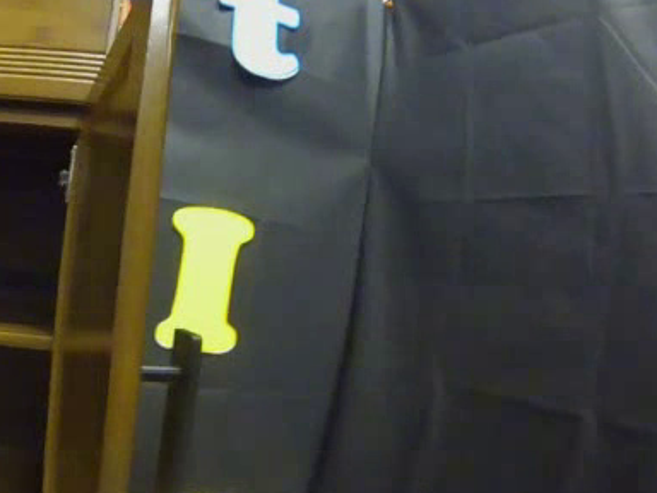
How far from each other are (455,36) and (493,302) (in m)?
0.660

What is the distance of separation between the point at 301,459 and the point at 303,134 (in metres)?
0.848

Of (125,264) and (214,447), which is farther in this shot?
(214,447)

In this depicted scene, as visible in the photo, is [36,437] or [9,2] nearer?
[9,2]

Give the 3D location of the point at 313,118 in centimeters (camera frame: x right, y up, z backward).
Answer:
(-2.1, 32.8, -123.3)

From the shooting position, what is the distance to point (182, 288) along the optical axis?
1.077 metres

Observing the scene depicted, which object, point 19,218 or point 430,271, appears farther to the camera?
point 430,271

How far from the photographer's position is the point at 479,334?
3.204 ft

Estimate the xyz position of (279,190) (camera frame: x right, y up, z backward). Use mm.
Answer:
(-102, 136, -1183)

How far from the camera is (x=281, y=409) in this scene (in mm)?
1185

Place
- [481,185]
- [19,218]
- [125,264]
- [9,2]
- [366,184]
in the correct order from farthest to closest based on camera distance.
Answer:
[366,184] → [481,185] → [19,218] → [9,2] → [125,264]

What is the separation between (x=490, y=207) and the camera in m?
1.015

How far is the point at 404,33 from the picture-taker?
129.9cm

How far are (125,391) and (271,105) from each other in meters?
1.082

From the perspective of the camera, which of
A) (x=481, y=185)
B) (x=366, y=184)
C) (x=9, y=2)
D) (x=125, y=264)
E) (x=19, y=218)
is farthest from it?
(x=366, y=184)

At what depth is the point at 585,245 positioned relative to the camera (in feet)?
2.754

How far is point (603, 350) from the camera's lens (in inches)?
30.46

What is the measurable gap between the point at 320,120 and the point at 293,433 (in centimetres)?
81.4

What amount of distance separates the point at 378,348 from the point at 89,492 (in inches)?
39.58

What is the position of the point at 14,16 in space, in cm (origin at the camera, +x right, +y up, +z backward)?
(-27.7, 26.1, -41.9)

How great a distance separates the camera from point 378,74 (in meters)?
1.337

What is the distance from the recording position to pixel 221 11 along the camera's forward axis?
1152 millimetres

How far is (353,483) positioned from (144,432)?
1.592 ft
